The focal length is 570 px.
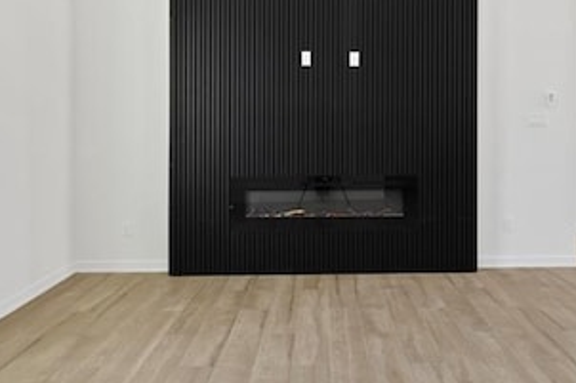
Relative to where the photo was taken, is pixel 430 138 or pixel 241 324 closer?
pixel 241 324

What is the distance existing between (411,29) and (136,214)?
8.79 ft

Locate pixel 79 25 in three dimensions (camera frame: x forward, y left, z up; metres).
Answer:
(4.62, 1.69, 1.36)

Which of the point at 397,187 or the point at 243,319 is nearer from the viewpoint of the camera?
the point at 243,319

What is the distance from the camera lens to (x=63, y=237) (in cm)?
463

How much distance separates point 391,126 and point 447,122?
45cm

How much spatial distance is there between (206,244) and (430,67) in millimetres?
2273

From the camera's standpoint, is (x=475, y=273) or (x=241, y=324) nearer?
(x=241, y=324)

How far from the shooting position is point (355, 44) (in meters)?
4.41

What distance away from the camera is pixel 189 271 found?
4673 mm

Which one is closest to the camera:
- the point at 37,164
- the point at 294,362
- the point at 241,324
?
the point at 294,362

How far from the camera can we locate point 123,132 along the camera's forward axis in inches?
185

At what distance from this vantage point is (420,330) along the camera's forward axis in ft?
10.8

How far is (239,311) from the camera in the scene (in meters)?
3.76

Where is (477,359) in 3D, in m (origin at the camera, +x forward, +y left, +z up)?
(2.88, -0.94, -0.82)

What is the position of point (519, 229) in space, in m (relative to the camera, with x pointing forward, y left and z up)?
(4.62, -1.90, -0.30)

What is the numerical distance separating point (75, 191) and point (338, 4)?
2606mm

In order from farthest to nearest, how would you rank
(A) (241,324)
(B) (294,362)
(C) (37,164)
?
(C) (37,164), (A) (241,324), (B) (294,362)

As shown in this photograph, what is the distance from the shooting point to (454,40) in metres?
4.39

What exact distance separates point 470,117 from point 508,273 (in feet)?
4.12

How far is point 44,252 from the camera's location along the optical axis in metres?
4.31

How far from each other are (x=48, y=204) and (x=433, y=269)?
2972 millimetres

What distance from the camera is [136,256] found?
4.80m
